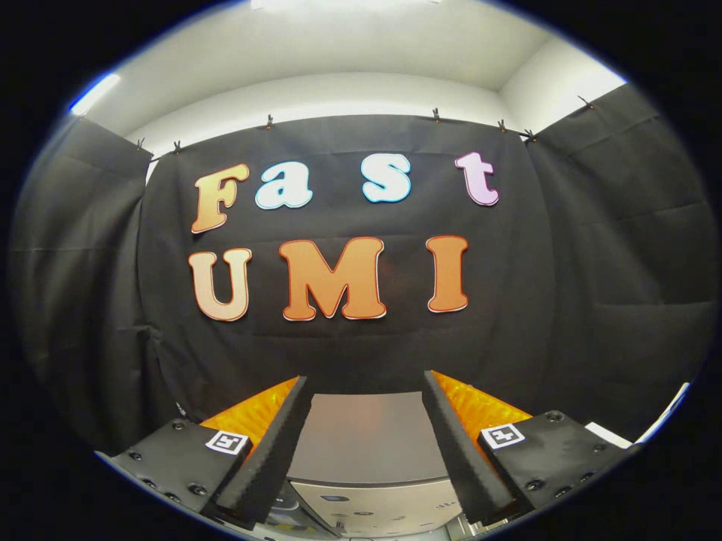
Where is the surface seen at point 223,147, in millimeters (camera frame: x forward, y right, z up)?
(879, -665, 687)

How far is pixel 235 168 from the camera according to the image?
86.5 cm

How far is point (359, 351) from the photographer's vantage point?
2.780 ft

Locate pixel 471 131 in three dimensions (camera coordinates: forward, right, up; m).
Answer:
(0.874, 0.518, 0.768)

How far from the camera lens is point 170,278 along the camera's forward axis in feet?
2.765

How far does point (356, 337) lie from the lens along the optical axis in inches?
33.37

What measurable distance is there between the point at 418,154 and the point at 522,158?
0.555 meters

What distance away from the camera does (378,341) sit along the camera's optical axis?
2.776ft

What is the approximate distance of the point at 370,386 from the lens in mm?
844

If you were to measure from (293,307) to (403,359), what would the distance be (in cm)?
46.3

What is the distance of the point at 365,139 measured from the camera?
879 millimetres

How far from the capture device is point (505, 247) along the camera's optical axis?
0.838 metres

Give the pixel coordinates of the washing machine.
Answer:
(373, 503)

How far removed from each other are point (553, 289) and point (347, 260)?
0.915m

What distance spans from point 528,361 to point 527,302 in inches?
12.68
